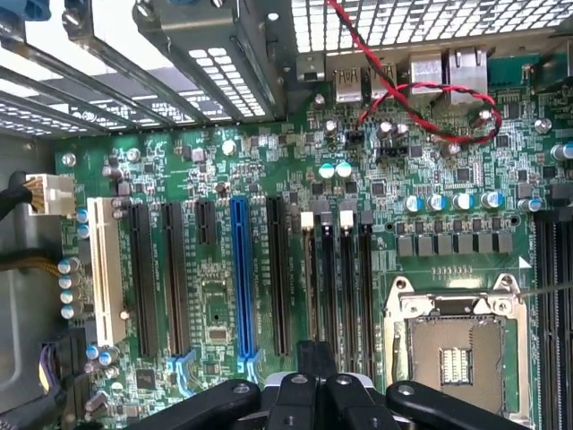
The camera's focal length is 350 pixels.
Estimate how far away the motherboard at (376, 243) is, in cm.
20.1
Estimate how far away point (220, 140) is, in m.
0.206
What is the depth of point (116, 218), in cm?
20.1
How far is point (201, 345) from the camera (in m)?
0.212
